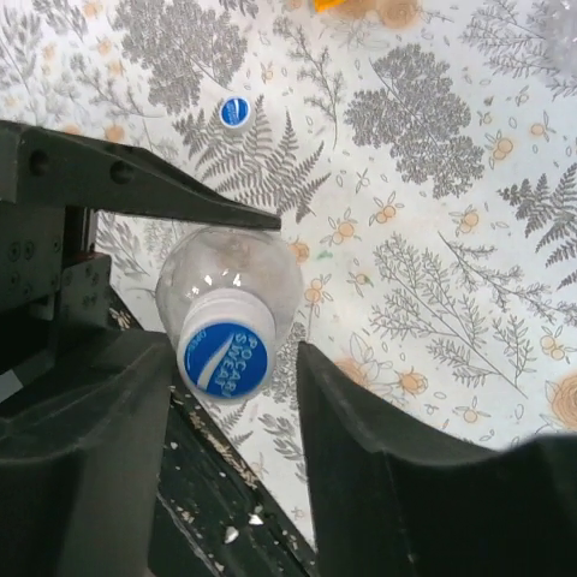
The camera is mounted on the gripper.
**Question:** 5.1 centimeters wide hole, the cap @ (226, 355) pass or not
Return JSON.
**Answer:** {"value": true}

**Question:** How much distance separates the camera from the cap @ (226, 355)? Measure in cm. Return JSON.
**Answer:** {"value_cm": 13.9}

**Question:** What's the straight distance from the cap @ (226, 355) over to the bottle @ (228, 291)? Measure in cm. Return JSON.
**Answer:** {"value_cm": 2.4}

